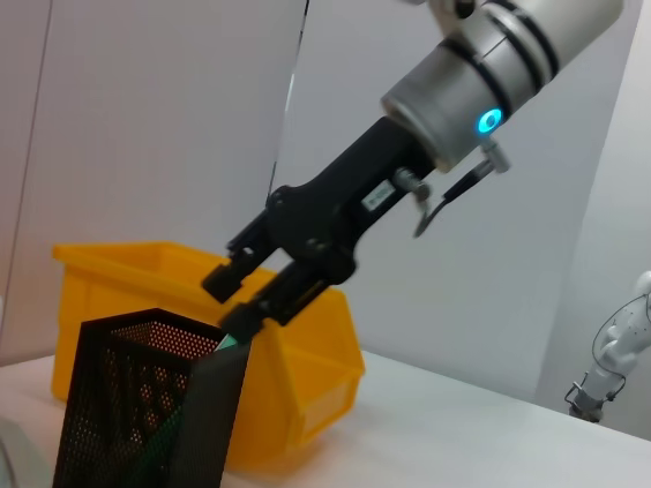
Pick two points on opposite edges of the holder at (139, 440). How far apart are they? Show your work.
Physical size ≈ 9.7 cm
Opposite edges: (66, 409), (228, 445)
Apparent size = sqrt((228 - 66)^2 + (445 - 409)^2) = 166 px
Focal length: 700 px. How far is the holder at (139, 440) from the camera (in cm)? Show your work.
Depth = focal length * physical size / apparent size = 700 * 9.7 / 166 = 40.9 cm
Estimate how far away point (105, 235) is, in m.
0.67
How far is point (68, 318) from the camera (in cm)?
53.0
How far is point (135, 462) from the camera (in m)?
0.38
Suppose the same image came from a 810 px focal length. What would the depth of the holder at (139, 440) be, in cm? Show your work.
Depth = focal length * physical size / apparent size = 810 * 9.7 / 166 = 47.3 cm
